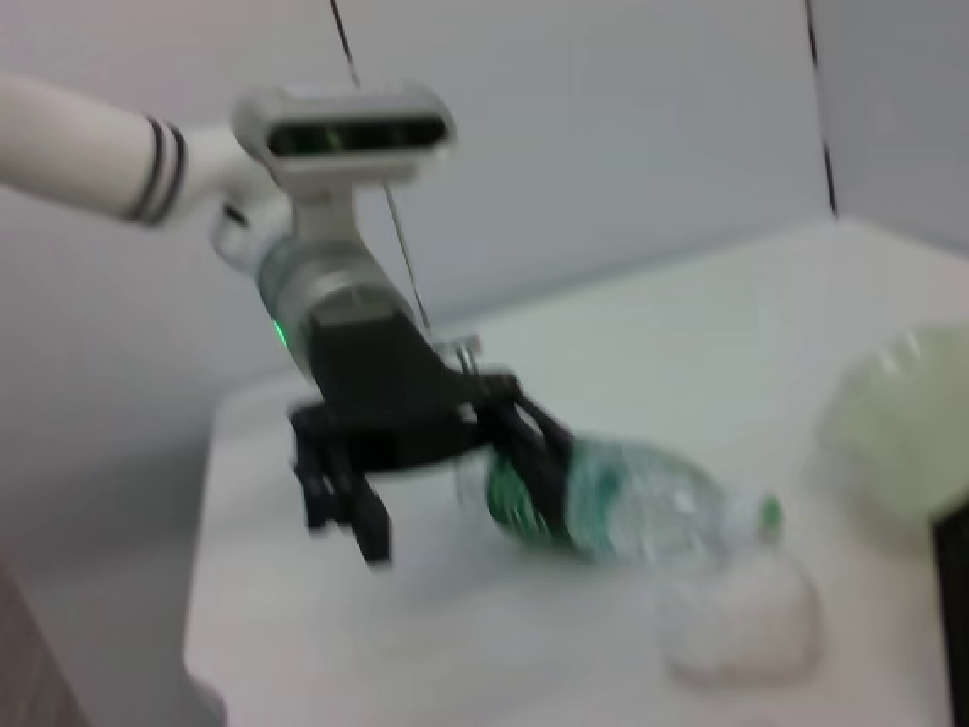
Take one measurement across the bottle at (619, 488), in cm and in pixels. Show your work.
True size ≈ 5.8 cm
Opposite edges: (612, 557), (625, 441)
Size in the image = √((625 - 612)² + (557 - 441)²) = 117 px
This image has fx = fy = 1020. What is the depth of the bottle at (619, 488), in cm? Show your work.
Depth = focal length × true size / size in the image = 1020 × 5.8 / 117 = 50.6 cm
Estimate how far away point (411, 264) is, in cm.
92.3
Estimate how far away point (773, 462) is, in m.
0.584
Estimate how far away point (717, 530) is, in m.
0.483
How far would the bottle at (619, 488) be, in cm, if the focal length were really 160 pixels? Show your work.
Depth = focal length × true size / size in the image = 160 × 5.8 / 117 = 7.9 cm
